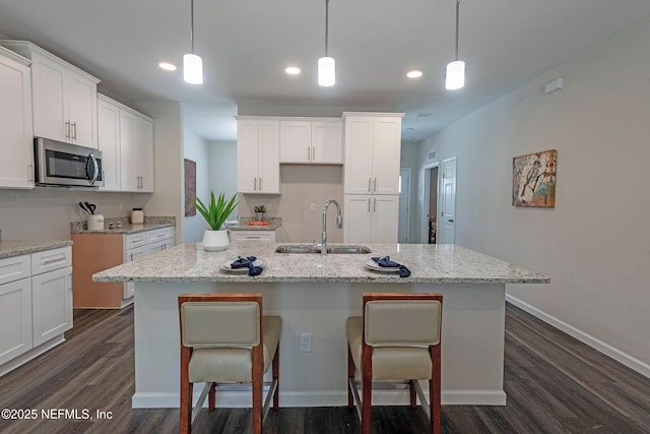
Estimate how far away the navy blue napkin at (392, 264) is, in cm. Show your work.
Edges: (372, 257), (409, 276)
Physical span ≈ 24.1 cm
Span in pixels = √((409 - 372)² + (276 - 257)²) = 42 px
Focal length ≈ 310 px
Distance from the camera = focal length · physical span / span in pixels = 310 · 24.1 / 42 = 177.9 cm
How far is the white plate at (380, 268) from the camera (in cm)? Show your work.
Edges: (365, 263), (397, 272)
Physical span ≈ 19.1 cm
Span in pixels = √((397 - 365)² + (272 - 263)²) = 33 px
Distance from the camera = focal length · physical span / span in pixels = 310 · 19.1 / 33 = 179.4 cm
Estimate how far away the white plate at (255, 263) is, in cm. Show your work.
Edges: (220, 267), (263, 264)
Physical span ≈ 23.6 cm
Span in pixels = √((263 - 220)² + (267 - 264)²) = 43 px
Distance from the camera = focal length · physical span / span in pixels = 310 · 23.6 / 43 = 170.1 cm
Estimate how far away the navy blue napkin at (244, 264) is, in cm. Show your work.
Edges: (231, 262), (261, 273)
Physical span ≈ 17.7 cm
Span in pixels = √((261 - 231)² + (273 - 262)²) = 32 px
Distance from the camera = focal length · physical span / span in pixels = 310 · 17.7 / 32 = 171.5 cm
